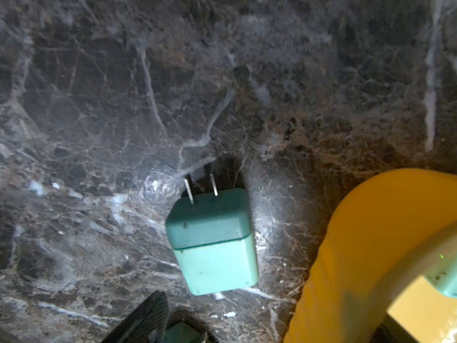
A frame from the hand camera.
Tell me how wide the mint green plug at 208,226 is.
3.9 cm
